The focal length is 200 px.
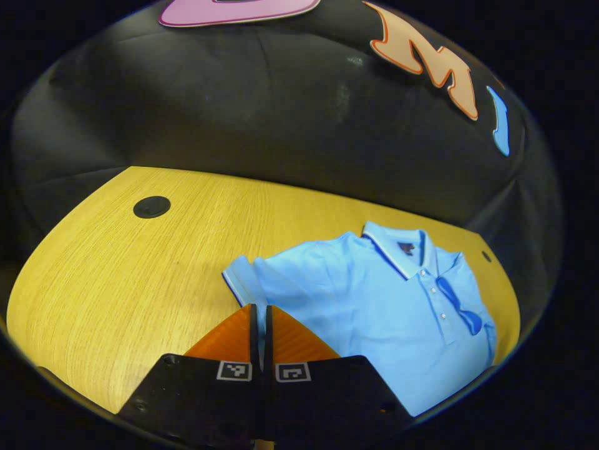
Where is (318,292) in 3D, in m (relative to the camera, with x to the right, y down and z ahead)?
(0.022, 0.079, 0.196)

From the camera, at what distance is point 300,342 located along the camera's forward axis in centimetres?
8.9

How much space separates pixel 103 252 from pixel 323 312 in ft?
0.81

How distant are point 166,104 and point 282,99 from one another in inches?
7.59

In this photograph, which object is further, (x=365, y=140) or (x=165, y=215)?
(x=365, y=140)

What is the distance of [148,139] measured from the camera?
252 mm

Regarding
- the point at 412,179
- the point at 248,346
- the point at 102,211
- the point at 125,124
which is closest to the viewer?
the point at 248,346

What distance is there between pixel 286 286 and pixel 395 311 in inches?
5.54

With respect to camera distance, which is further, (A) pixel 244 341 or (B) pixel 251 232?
(B) pixel 251 232

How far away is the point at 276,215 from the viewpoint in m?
0.28

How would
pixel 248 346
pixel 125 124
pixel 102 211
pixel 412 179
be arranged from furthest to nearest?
pixel 412 179 → pixel 125 124 → pixel 102 211 → pixel 248 346

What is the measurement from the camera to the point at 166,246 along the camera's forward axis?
178 mm

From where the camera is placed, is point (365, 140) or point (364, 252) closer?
point (364, 252)

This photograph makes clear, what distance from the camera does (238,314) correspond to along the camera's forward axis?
0.12m

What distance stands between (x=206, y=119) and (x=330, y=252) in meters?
0.30

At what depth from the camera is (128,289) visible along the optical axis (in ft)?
0.40

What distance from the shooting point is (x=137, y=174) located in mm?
267

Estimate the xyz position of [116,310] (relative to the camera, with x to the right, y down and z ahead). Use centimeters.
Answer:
(-15.2, 8.4, 10.1)

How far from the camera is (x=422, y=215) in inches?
17.54

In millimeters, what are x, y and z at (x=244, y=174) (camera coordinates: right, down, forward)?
(-97, -105, 345)

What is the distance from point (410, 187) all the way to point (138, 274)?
1.625ft

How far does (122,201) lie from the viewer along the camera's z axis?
203 mm

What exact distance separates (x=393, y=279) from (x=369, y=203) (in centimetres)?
21.0
